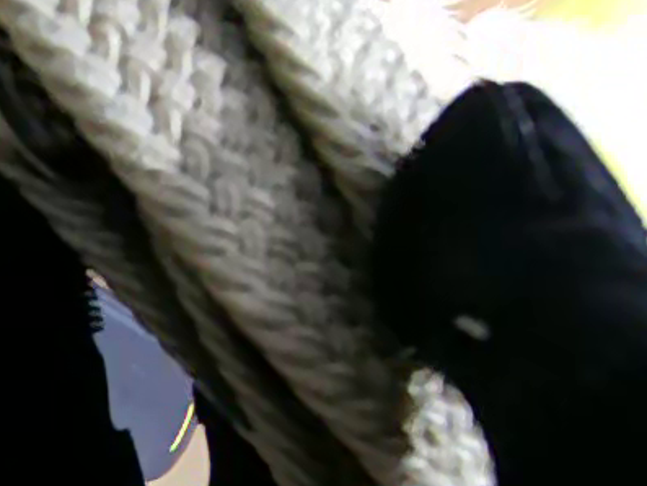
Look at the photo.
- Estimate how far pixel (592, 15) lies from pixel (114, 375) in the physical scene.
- roughly 50.2 cm
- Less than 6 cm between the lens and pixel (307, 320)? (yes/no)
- no
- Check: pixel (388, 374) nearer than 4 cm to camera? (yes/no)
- no
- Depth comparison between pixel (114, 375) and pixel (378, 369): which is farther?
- pixel (114, 375)
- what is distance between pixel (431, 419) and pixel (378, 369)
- roughly 0.8 cm
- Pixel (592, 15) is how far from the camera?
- roughly 76.9 cm
